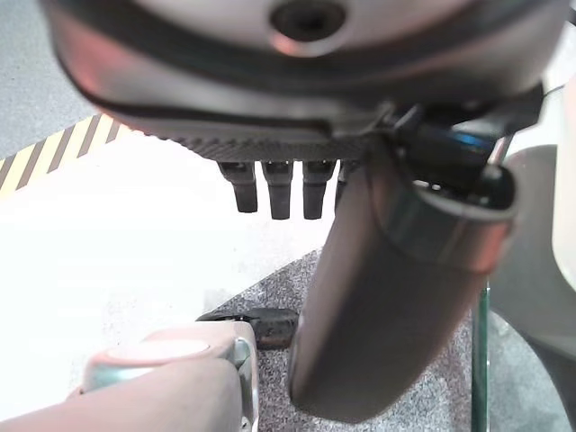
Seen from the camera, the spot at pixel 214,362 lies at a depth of 18.6cm.
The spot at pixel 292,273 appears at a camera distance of 53.6cm.
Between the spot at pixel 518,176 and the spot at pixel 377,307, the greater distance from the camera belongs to the spot at pixel 518,176.
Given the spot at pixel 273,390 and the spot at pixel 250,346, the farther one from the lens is the spot at pixel 273,390.
